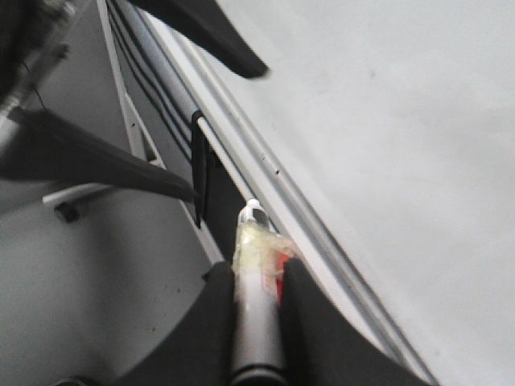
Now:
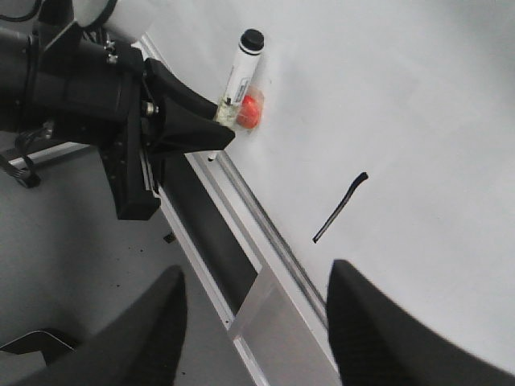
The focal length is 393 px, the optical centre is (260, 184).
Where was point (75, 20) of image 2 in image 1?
out of view
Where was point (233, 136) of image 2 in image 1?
moved
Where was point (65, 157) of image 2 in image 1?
[105, 192]
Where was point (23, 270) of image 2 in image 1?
[58, 310]
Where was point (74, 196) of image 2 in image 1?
[112, 232]
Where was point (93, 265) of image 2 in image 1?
[129, 306]
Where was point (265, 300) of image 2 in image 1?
hidden
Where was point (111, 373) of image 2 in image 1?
on the gripper
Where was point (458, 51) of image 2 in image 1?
out of view
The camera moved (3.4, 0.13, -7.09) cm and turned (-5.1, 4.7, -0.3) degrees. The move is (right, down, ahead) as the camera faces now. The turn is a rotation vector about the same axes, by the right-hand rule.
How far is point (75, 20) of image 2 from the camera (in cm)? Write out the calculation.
In image 1: out of view, so can't triangulate
Estimated depth ≈ 18.9 cm
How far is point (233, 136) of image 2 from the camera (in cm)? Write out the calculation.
In image 1: it moved, so can't triangulate
Estimated depth ≈ 29.3 cm
